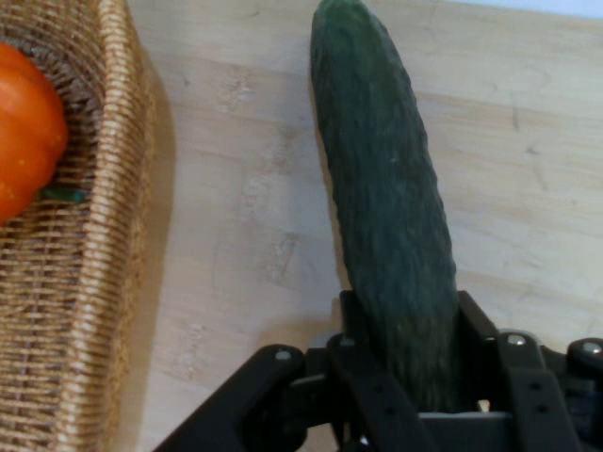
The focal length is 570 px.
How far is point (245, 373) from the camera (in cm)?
12.9
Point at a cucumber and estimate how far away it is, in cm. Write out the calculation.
Location: (391, 236)
Opposite edges: (337, 216), (439, 196)
Span in the image = √((439 - 337)² + (216 - 196)²) = 104 px
Physical span ≈ 3.2 cm
Distance from the camera = focal length · physical span / span in the image = 570 · 3.2 / 104 = 17.5 cm
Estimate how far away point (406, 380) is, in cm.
15.0
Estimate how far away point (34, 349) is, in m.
0.249
